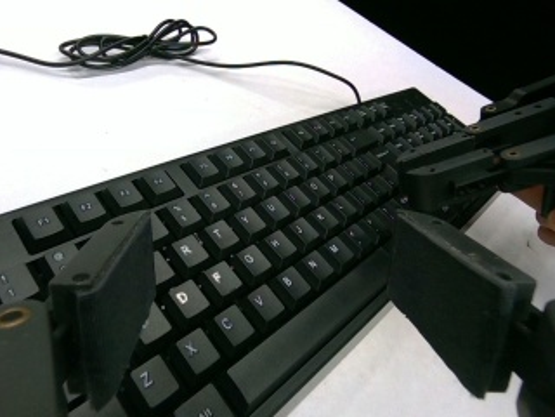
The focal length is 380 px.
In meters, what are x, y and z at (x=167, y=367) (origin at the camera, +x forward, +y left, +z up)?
(0.133, 0.040, -0.058)

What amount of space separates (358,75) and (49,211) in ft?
1.183

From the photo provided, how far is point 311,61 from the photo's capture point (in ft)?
1.328

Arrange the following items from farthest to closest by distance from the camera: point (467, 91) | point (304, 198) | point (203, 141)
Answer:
1. point (467, 91)
2. point (203, 141)
3. point (304, 198)

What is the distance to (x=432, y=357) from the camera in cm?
20.7

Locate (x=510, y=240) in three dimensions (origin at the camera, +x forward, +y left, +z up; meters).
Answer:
(0.310, -0.181, -0.025)

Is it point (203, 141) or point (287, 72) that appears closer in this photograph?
point (203, 141)

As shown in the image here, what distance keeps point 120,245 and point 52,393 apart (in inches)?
1.46

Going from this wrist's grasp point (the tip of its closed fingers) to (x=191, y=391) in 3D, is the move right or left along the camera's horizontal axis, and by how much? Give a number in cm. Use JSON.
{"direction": "left", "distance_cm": 3.1}

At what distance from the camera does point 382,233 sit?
8.95 inches

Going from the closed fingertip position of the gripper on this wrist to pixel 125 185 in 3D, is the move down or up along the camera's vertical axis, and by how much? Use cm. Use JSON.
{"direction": "up", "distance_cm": 1.9}

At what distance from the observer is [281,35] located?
1.399 ft

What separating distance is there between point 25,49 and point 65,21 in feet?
0.189

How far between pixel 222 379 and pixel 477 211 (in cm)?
23.9

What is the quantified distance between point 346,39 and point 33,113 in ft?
1.302

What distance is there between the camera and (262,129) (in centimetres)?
29.1

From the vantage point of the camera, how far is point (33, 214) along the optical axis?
0.486 feet

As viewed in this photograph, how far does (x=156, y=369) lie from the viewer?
13.1 cm

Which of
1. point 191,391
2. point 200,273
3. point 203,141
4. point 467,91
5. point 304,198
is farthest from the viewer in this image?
point 467,91

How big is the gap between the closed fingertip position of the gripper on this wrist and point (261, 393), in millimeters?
68

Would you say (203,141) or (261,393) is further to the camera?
(203,141)

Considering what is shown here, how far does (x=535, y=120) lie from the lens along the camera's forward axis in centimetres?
20.7

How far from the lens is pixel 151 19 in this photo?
13.63 inches

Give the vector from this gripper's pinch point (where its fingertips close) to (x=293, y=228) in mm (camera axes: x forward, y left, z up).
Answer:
(87, -9, -3)

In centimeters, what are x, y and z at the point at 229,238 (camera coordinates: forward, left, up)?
(18.0, 2.3, -1.5)

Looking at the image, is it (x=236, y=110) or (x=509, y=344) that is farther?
(x=236, y=110)

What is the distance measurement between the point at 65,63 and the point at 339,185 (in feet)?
0.666
